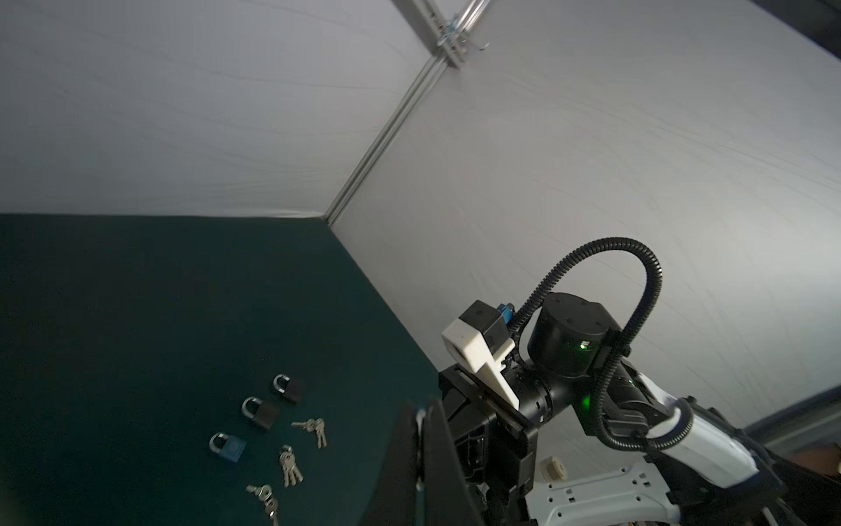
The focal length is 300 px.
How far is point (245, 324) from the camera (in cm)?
51.8
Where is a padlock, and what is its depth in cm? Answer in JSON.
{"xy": [232, 450], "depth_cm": 38.3}
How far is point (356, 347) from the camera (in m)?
0.66
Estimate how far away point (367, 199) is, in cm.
91.4
